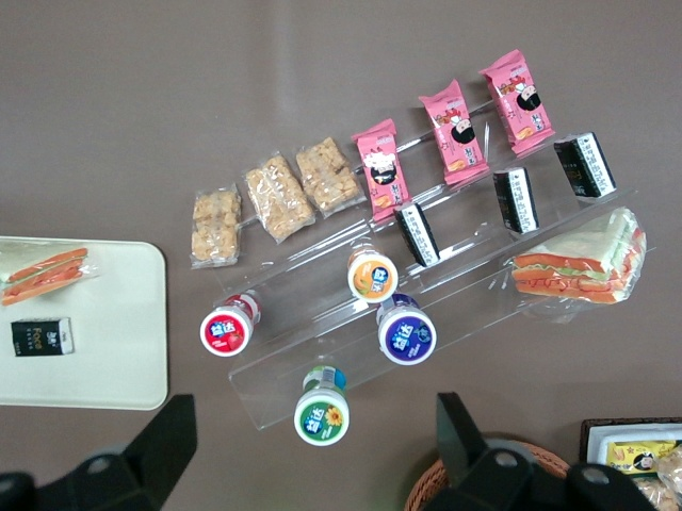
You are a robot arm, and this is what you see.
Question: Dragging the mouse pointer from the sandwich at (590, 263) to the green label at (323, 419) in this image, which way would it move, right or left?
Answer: left

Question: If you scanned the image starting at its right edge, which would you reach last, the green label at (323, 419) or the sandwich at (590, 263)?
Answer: the green label

